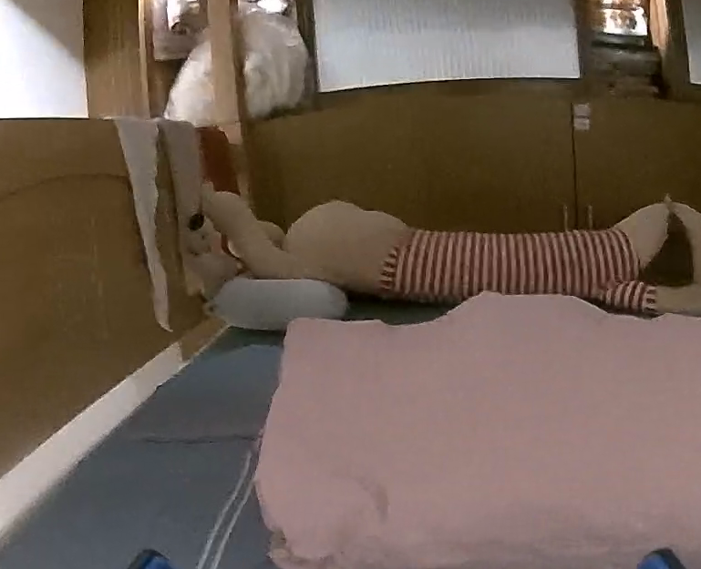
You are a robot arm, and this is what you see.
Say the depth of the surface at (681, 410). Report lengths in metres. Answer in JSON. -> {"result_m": 0.377}
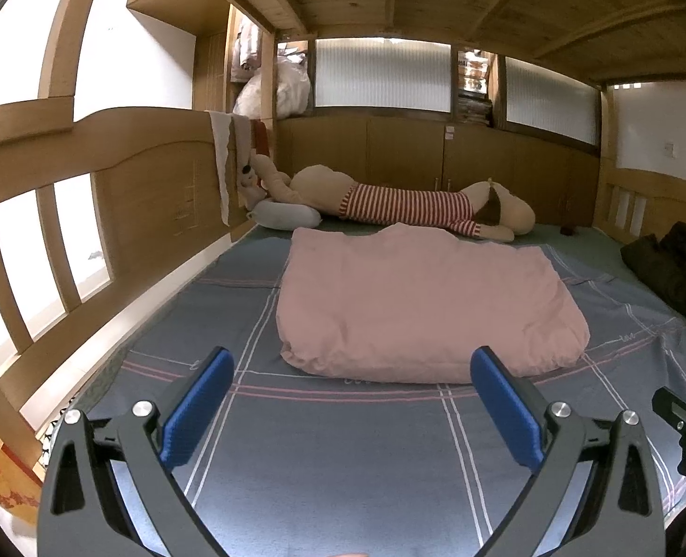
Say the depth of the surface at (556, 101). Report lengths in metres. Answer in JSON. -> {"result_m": 1.041}
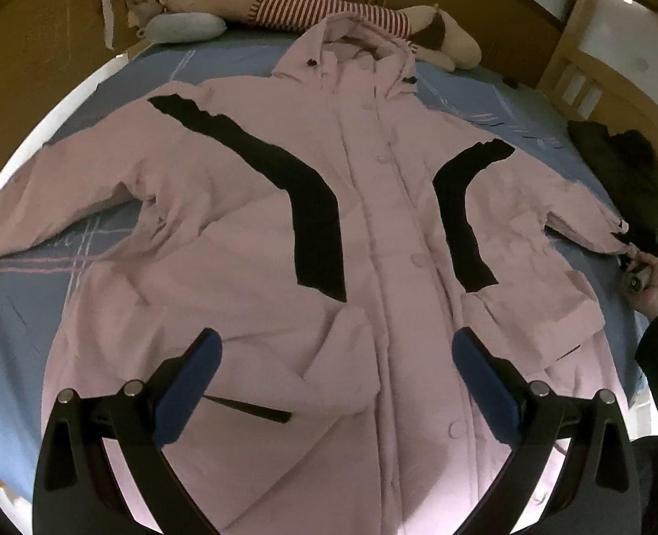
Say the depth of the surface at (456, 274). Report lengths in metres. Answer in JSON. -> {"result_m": 0.238}
